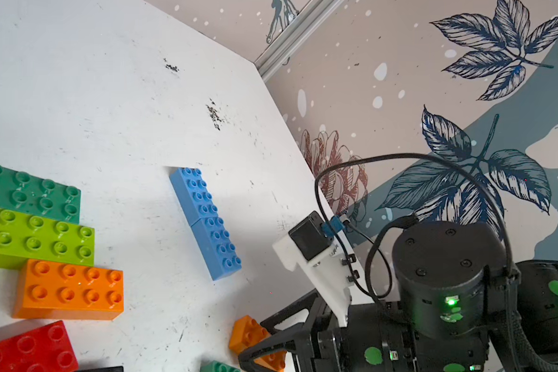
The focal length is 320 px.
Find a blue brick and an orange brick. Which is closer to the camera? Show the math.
Blue brick: pixel (223, 262), depth ≈ 34.8 cm
Orange brick: pixel (59, 290), depth ≈ 21.4 cm
Comparison: 21.4 < 34.8
Closer: orange brick
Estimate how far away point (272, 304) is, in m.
0.410
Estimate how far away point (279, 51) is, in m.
0.834
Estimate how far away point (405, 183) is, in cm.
70.4
